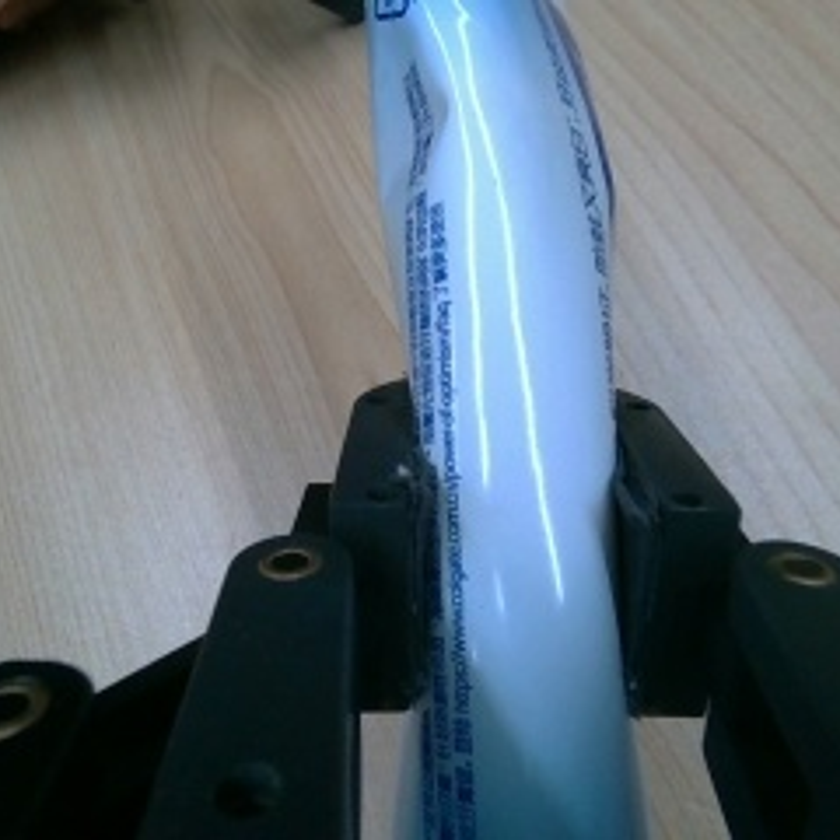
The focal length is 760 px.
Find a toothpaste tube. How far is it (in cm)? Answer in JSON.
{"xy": [495, 180], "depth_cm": 8.8}
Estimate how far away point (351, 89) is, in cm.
23.1
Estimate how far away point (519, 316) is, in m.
0.086
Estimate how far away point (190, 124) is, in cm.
23.2
